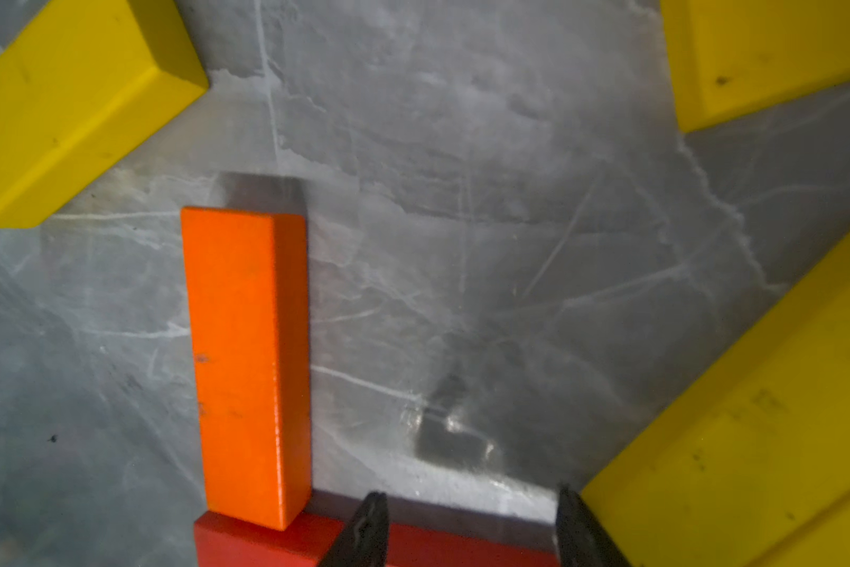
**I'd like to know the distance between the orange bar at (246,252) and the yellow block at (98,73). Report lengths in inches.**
Around 2.3 in.

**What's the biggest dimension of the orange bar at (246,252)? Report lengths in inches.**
Around 3.5 in.

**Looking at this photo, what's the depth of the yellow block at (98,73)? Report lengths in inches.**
Around 3.6 in.

